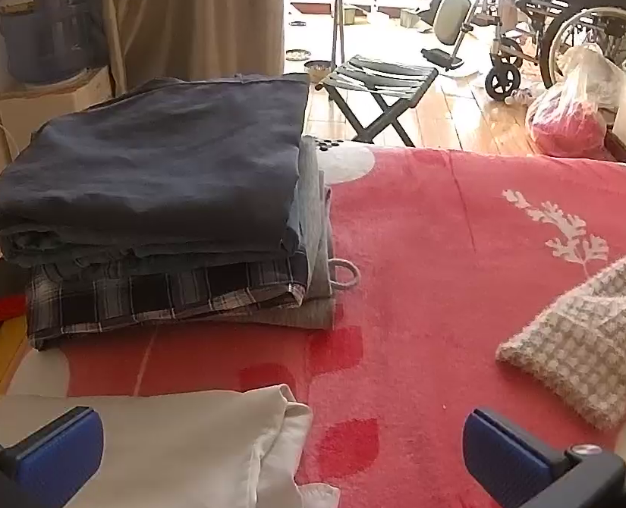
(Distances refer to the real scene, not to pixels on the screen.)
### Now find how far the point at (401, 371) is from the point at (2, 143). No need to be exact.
140 centimetres

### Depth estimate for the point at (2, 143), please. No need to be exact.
138 centimetres

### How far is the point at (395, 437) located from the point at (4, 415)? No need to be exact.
29 centimetres

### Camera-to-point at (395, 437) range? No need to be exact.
37 centimetres

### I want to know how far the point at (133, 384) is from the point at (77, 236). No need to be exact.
11 centimetres

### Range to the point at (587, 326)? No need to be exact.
41 centimetres

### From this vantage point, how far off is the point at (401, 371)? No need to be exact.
41 centimetres

